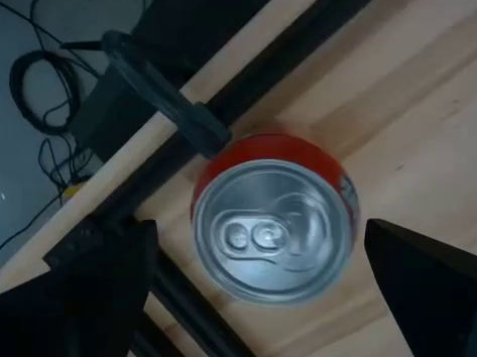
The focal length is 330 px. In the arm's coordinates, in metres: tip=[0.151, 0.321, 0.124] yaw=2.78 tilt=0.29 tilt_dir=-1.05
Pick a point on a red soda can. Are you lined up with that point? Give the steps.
Red soda can: at (271, 231)
Where the gripper would land: (259, 233)
Error right in the picture ≈ 0.004 m
Error up in the picture ≈ 0.000 m
Picture right, in the arm's axes = (cos(yaw), sin(yaw)) = (cos(2.78), sin(2.78)) = (-0.935, 0.354)
Picture up, in the arm's axes = (-sin(yaw), cos(yaw)) = (-0.354, -0.935)
Move = error right × picture right + error up × picture up = 0.004 × (-0.935, 0.354) + 0.000 × (-0.354, -0.935) = (-0.004, 0.001) m
Goal = tip + move = (0.151, 0.321) + (-0.004, 0.001) = (0.147, 0.322) m
Length of the move = √((-0.004)² + 0.001²) = 0.004 m
Lined up (within 0.02 m)? 0.004 < 0.02, so yes
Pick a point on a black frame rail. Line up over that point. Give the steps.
Black frame rail: at (258, 71)
Where the gripper would land: (259, 233)
Error right in the picture ≈ -0.015 m
Error up in the picture ≈ 0.068 m
Picture right, in the arm's axes = (cos(yaw), sin(yaw)) = (cos(2.78), sin(2.78)) = (-0.935, 0.354)
Picture up, in the arm's axes = (-sin(yaw), cos(yaw)) = (-0.354, -0.935)
Move = error right × picture right + error up × picture up = -0.015 × (-0.935, 0.354) + 0.068 × (-0.354, -0.935) = (-0.010, -0.069) m
Goal = tip + move = (0.151, 0.321) + (-0.010, -0.069) = (0.141, 0.252) m
Length of the move = √((-0.010)² + (-0.069)²) = 0.070 m
Already lined up (within 0.02 m)? 0.070 ≥ 0.02, so no
